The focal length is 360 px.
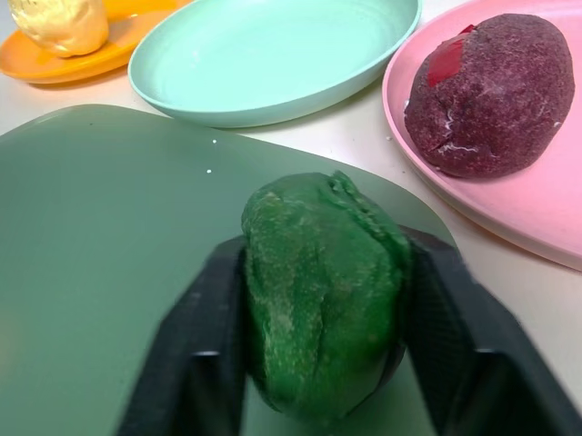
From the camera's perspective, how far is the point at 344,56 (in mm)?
225

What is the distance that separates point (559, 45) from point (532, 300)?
8.7 centimetres

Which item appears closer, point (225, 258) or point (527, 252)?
point (225, 258)

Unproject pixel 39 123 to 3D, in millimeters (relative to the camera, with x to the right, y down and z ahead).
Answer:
(-184, -69, 262)

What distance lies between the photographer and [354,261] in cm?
6.9

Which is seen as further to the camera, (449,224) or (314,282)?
(449,224)

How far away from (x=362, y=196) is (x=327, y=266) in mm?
24

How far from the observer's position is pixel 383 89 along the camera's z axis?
0.17m

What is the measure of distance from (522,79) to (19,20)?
353 mm

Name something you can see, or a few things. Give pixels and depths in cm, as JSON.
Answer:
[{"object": "green fruit", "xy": [320, 290], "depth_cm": 6.6}]

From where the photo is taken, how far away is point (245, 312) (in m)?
0.07

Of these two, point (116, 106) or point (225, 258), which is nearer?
point (225, 258)

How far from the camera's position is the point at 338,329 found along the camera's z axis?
0.07 m

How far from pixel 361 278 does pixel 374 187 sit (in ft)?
0.31

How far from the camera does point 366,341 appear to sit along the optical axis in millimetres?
67

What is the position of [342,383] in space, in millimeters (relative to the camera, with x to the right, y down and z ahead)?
(10, 31, 67)

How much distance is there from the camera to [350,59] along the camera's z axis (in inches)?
8.65

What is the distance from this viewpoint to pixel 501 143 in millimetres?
127
